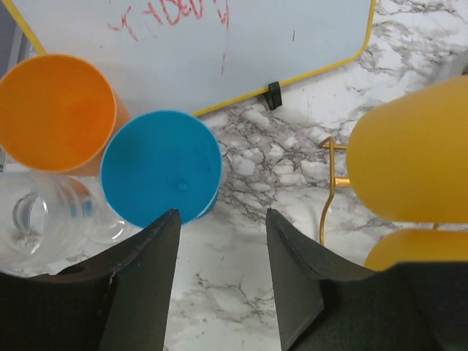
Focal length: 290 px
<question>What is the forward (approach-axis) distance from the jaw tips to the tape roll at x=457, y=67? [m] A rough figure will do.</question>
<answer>0.26 m.</answer>
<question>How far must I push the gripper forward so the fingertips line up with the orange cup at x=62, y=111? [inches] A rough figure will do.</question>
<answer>5 in.</answer>
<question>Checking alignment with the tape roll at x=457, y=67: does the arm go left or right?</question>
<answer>Right.</answer>
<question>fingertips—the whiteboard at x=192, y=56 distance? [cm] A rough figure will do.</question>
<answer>21 cm.</answer>
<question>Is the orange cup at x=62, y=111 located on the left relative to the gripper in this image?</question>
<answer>Yep.</answer>
